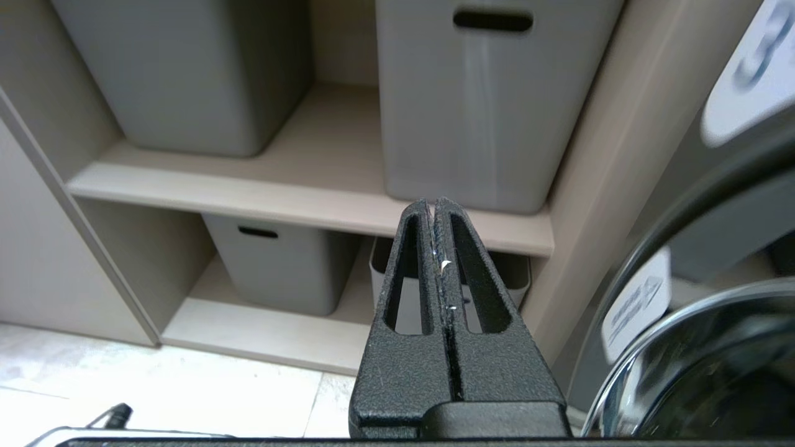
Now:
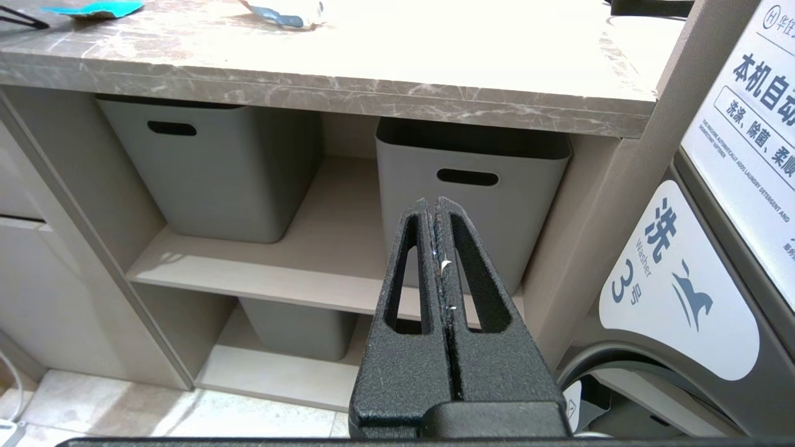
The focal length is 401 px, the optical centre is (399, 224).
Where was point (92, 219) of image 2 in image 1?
[16, 101]
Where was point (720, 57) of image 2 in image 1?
out of view
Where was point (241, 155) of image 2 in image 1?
[206, 23]
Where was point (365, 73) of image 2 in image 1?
out of view
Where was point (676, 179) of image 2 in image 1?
out of view
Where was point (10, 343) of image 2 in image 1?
out of view
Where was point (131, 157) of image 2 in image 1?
[70, 31]
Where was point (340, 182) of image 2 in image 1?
[332, 102]
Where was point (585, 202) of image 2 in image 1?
[662, 20]
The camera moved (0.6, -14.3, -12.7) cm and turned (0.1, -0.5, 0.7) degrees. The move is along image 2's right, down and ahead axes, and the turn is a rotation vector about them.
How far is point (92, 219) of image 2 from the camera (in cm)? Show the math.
Match in image 1: (16, 101)
Lens distortion: small
Corrected for the turn = (16, 101) rotated by (-0.1, 0.5, -0.7) degrees = (21, 107)
Parallax in y = 107 - 219 = -112 px
Pixels from centre = 107 - 224 = -117 px
Depth = (focal length * move down - pixels from centre * move ahead) / parallax = (401 * (-14.3) - (-117) * (-12.7)) / (-112) = (-5734.3 - 1485.9) / (-112) = -7220.2 / (-112) = 64.5 cm
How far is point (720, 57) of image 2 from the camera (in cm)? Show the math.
Match in image 1: out of view, so can't triangulate
Depth by eye ≈ 29.9 cm
